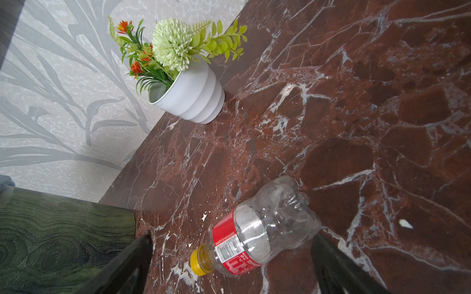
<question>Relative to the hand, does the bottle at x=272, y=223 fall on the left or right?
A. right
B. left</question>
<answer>A</answer>
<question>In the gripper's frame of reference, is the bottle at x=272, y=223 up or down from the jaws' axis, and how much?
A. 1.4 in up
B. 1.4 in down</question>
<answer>B</answer>
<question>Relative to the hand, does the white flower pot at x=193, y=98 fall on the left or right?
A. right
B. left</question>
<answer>B</answer>
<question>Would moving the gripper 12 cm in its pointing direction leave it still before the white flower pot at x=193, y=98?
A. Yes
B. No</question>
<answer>A</answer>
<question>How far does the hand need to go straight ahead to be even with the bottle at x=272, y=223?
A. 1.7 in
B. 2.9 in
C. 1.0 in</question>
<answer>A</answer>
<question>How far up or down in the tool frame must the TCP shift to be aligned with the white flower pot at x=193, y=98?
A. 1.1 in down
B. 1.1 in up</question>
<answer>B</answer>
